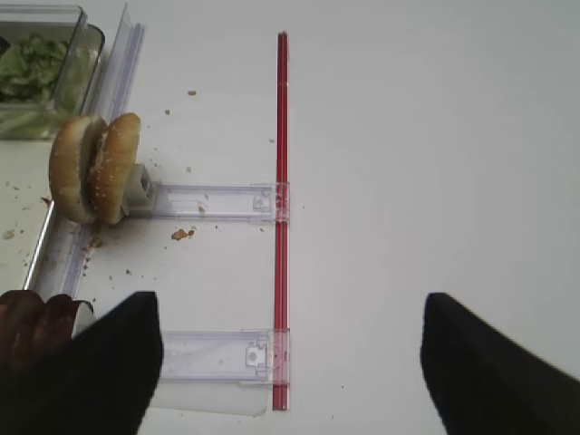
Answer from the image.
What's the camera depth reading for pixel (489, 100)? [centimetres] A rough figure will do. 48
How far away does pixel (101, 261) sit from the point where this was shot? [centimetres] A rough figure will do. 36
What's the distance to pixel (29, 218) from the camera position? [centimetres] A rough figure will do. 38
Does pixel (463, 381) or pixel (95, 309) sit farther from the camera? pixel (95, 309)
